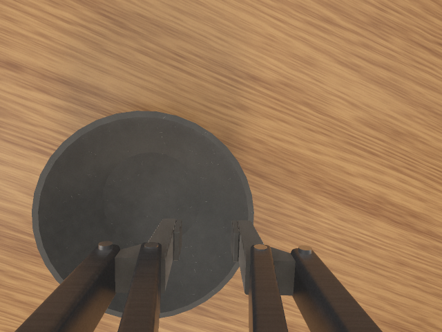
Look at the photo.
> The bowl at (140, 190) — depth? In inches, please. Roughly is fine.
9 inches.
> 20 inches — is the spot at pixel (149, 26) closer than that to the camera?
Yes.
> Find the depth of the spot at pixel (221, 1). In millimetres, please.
210 millimetres.
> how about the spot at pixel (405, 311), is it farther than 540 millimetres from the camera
No.
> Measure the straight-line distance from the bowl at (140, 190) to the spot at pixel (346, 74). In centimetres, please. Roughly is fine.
14 centimetres.
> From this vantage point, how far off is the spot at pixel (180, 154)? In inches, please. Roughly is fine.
9 inches.
